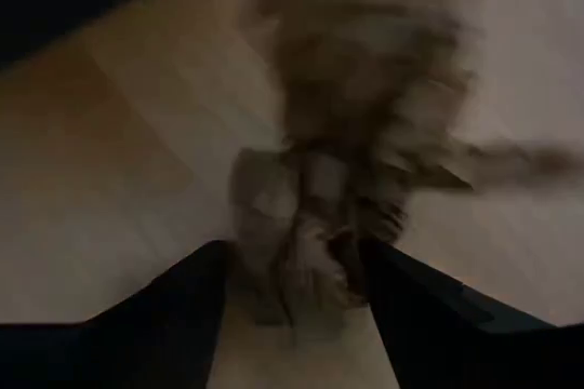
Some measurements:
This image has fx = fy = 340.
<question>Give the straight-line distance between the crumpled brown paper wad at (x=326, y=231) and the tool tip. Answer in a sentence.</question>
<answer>The straight-line distance between the gripper tips and the crumpled brown paper wad at (x=326, y=231) is 0.6 in.</answer>
